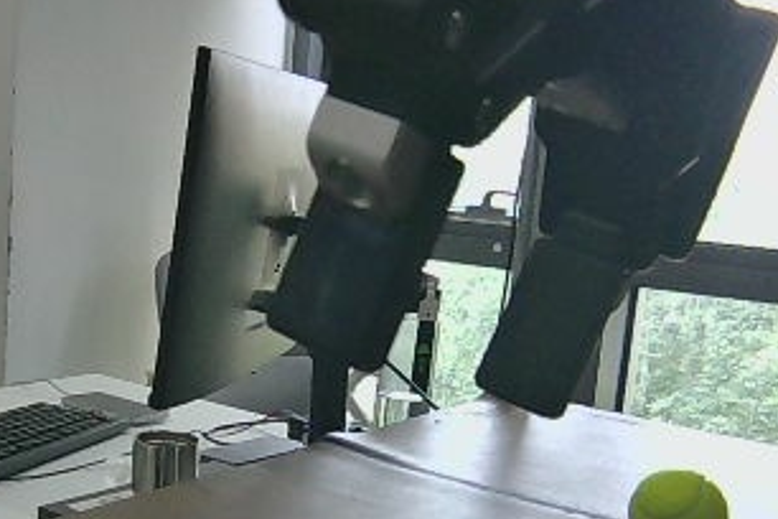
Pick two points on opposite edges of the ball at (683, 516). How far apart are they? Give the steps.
Actual size: about 6.7 cm
Endpoints: (629, 516), (728, 516)
Size in pixels = 728 - 629 = 99 px
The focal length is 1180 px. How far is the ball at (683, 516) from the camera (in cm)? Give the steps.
Distance = focal length * actual size / size in pixels = 1180 * 6.7 / 99 = 79.9 cm
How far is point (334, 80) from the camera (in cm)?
22.7
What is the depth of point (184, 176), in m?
1.024
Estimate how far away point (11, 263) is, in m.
2.437
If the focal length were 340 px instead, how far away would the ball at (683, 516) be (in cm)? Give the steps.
Distance = focal length * actual size / size in pixels = 340 * 6.7 / 99 = 23.0 cm
